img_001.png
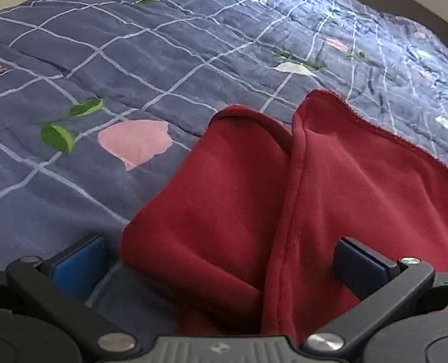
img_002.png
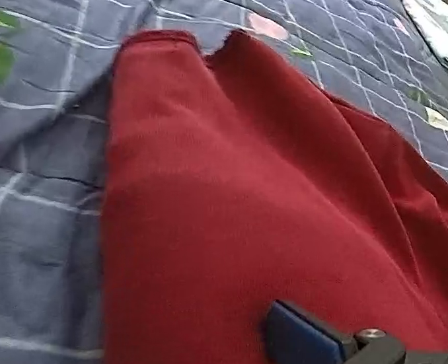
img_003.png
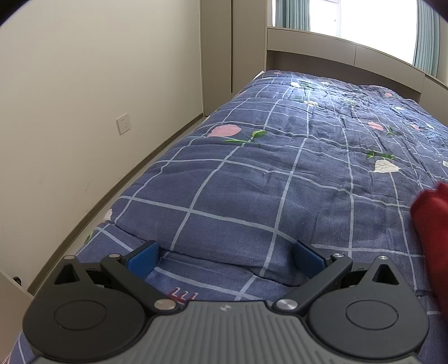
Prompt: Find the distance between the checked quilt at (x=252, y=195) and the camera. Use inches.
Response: 6.7

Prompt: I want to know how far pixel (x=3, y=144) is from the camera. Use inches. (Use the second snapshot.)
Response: 8.1

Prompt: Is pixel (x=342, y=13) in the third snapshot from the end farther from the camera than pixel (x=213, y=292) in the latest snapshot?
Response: Yes.

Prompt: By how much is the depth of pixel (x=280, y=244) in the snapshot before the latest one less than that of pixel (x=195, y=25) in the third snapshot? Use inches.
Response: 41.1

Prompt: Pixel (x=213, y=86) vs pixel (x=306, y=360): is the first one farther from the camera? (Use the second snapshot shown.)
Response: Yes.

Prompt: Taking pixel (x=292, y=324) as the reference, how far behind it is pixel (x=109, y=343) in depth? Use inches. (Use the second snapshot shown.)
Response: 0.9

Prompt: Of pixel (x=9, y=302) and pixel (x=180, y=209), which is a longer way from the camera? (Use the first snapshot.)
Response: pixel (x=180, y=209)

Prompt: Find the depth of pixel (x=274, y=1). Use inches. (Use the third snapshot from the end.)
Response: 23.4

